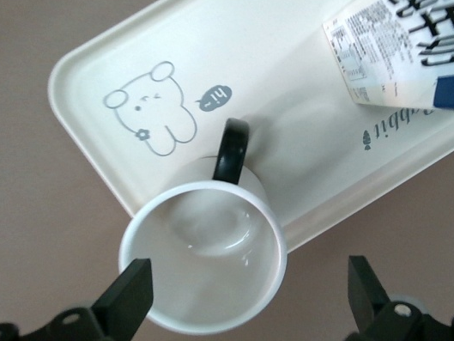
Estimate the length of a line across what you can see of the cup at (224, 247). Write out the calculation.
Physical span ≈ 9.0 cm
Endpoints: (167, 191), (273, 295)
Span in pixels = √((273 - 167)² + (295 - 191)²) = 148 px
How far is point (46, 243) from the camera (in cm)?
26.4
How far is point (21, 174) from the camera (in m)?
0.254
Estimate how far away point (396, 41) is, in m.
0.186
